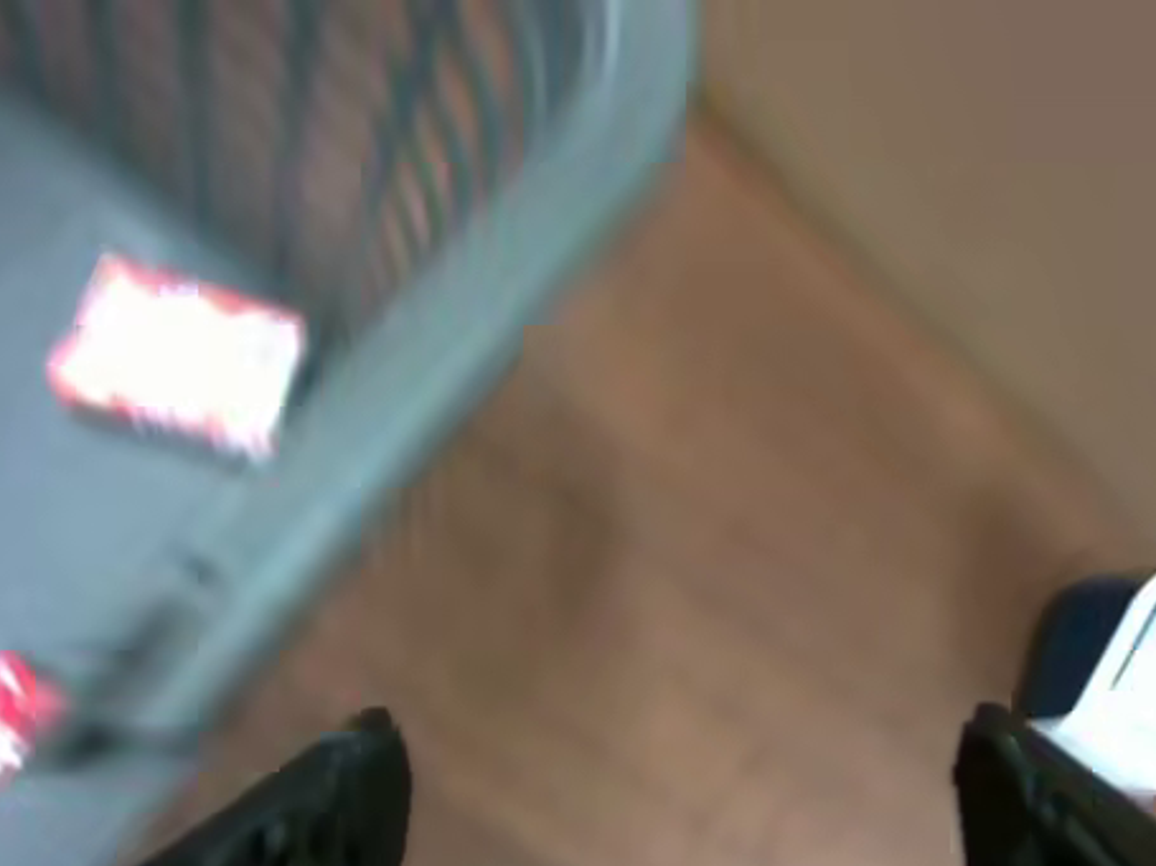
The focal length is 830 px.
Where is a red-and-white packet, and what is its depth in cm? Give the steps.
Location: (179, 359)
Edges: (71, 325), (286, 393)
Span in the image = √((286 − 71)² + (393 − 325)²) = 225 px
Real span ≈ 8.5 cm
Distance = focal length × real span / span in the image = 830 × 8.5 / 225 = 31.4 cm
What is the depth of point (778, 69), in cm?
44.9
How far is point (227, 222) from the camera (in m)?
0.33
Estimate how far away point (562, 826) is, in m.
0.38
